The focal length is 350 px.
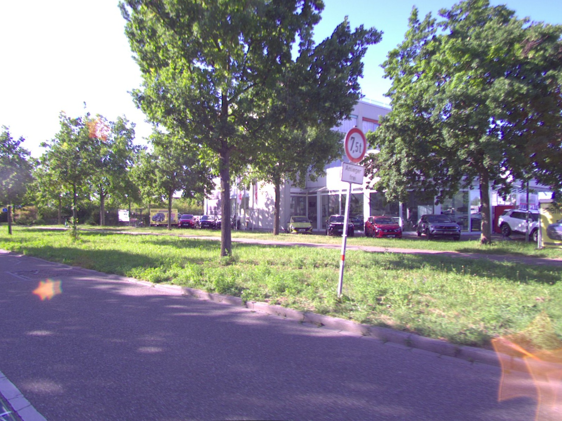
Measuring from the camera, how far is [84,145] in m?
16.8

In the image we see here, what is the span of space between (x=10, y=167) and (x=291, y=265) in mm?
25547

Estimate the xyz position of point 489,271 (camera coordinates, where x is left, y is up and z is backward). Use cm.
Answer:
(-536, -154, -951)

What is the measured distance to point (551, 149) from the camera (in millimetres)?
12463

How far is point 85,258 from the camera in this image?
38.6ft

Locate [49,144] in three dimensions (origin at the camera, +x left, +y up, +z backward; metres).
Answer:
(12.04, 3.33, -17.34)

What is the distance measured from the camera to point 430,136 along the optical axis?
558 inches

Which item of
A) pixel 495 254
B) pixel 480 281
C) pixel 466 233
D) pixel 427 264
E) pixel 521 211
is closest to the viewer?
pixel 480 281

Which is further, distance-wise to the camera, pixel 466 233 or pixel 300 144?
pixel 466 233

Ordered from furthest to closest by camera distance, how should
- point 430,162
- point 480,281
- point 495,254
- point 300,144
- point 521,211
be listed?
point 521,211
point 430,162
point 495,254
point 300,144
point 480,281

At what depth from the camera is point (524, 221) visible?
2177 centimetres

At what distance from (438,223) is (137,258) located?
711 inches

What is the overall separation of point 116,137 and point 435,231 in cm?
3234

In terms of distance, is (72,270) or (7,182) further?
(7,182)

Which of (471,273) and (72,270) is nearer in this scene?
(471,273)

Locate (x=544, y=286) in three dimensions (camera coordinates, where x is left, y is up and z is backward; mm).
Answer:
(-5455, -1532, -7741)

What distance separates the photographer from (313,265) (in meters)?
10.1

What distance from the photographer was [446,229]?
2173cm

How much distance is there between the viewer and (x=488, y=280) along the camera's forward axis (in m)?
8.26

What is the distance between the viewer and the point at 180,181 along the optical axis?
2783cm

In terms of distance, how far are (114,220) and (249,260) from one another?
4101 centimetres

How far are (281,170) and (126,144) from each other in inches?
846

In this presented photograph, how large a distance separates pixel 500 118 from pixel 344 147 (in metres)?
9.10
